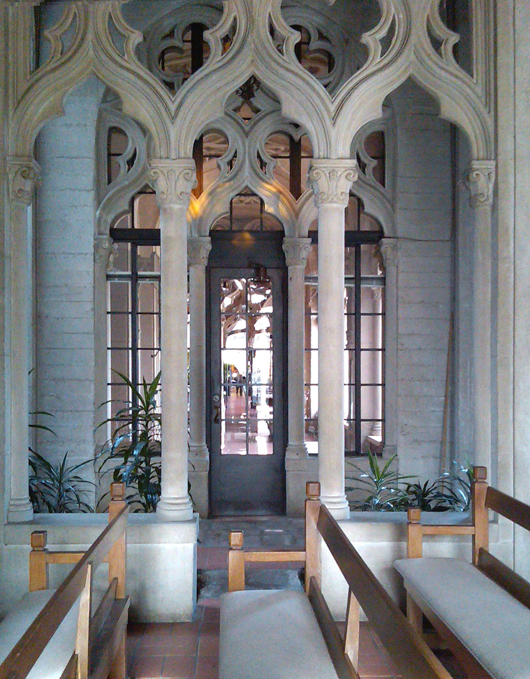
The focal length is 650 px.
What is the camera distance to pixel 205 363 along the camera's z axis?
6523mm

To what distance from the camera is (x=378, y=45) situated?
12.6ft

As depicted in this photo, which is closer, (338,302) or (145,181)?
(338,302)

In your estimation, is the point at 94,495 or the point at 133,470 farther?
the point at 94,495

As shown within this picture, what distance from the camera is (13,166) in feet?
12.4

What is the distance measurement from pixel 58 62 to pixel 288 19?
3263mm

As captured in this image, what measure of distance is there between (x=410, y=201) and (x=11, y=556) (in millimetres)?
4642

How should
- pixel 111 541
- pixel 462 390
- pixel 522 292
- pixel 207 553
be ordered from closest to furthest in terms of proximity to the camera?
pixel 111 541, pixel 522 292, pixel 207 553, pixel 462 390

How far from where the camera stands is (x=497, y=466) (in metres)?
3.75

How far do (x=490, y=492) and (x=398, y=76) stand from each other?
241 cm

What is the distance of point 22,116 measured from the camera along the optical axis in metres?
3.77

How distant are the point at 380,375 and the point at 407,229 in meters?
2.08

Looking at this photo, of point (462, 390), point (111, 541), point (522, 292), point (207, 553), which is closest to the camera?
point (111, 541)

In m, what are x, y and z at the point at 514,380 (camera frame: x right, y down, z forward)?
(1.43, 0.23, 3.74)

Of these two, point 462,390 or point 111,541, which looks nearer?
point 111,541

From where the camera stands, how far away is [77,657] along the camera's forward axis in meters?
2.24

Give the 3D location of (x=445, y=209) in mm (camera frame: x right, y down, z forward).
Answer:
(1738, -1253, 6298)

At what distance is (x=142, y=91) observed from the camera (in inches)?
150

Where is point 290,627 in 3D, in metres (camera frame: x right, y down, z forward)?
(0.10, 1.12, 2.53)

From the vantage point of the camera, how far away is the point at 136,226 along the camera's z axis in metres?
10.2

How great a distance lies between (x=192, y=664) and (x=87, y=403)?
3.30 meters

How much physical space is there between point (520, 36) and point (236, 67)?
5.41ft

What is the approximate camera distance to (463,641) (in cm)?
249
